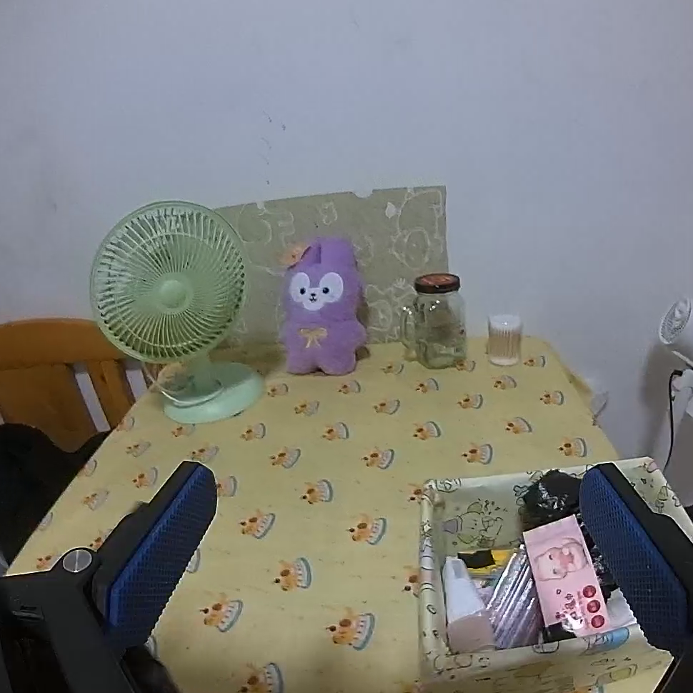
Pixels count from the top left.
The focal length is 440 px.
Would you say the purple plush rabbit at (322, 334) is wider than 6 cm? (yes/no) Yes
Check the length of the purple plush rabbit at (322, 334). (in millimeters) 224 mm
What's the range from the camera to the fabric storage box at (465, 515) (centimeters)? 32.7 cm
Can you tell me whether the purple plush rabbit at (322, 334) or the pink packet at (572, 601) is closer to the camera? The pink packet
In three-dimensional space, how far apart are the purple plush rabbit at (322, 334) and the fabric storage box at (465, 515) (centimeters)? 42.4 cm
